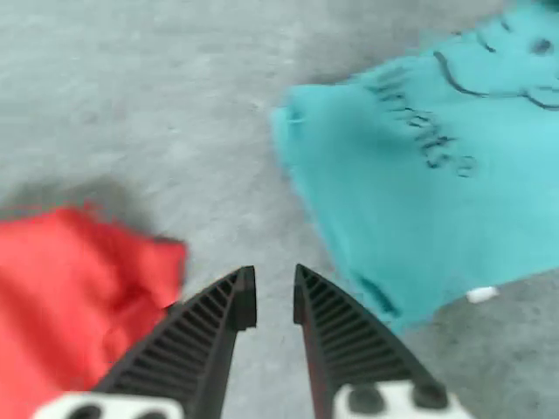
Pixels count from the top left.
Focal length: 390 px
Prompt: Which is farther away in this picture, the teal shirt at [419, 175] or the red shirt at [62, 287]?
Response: The teal shirt.

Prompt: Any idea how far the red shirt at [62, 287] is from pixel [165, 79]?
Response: 143 millimetres.

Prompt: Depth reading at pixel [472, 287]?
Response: 231 millimetres.

